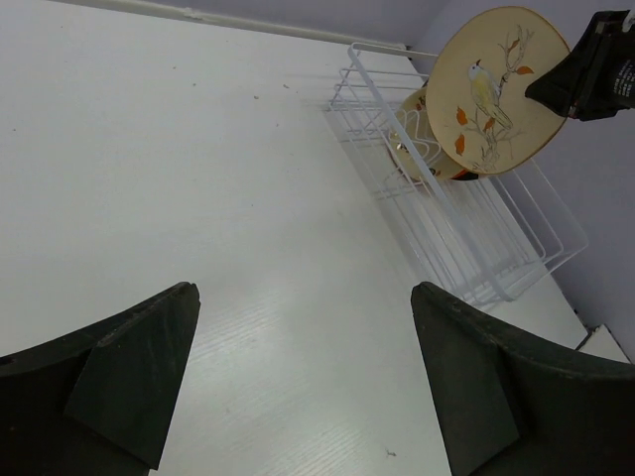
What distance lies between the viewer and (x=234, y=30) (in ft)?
1.964

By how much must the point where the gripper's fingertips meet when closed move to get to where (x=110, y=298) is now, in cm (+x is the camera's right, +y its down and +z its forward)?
(-17.5, 3.1, 18.3)

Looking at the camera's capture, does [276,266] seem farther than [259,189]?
No

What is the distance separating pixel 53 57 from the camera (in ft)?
1.356

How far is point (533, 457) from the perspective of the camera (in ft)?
0.227

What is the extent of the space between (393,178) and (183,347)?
0.541 meters

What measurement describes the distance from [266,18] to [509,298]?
0.591 meters

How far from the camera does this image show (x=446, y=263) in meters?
0.598

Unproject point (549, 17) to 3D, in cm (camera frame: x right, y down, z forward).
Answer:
(42.3, -41.9, 70.9)

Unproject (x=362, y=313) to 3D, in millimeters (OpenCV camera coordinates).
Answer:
(51, 84, 468)

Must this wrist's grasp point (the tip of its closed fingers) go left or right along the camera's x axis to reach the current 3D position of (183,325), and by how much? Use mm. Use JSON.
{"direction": "left", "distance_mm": 42}

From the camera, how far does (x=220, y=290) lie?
0.388 metres

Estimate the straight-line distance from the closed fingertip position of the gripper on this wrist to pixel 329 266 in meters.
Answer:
0.327

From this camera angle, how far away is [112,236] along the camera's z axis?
35.8cm

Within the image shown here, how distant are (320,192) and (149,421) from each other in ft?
1.441

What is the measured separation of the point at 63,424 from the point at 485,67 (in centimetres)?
56.5

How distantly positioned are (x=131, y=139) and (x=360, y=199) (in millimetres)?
305

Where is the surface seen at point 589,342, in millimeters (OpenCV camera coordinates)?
(488, 179, 694)

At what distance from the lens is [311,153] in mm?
554

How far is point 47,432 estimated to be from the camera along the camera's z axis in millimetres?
69

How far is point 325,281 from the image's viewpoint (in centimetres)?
46.2

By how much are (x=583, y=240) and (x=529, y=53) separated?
0.445m

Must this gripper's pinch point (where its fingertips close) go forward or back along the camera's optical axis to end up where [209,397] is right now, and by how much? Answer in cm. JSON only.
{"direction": "forward", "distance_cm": 18.8}

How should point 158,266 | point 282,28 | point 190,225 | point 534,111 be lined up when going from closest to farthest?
point 158,266 < point 190,225 < point 534,111 < point 282,28

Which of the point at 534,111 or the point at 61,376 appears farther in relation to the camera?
the point at 534,111

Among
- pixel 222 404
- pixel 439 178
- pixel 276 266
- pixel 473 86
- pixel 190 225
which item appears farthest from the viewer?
pixel 439 178

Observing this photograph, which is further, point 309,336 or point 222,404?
point 309,336
